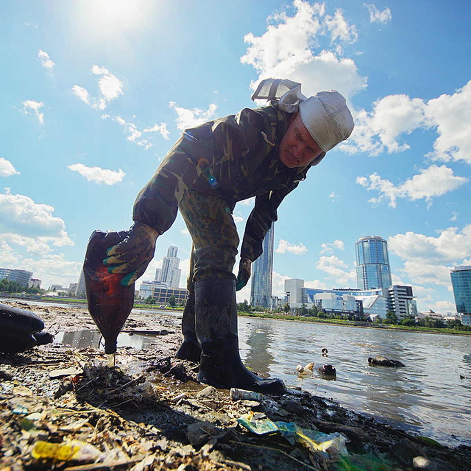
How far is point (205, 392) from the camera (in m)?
1.271
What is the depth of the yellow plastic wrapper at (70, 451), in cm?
62.5
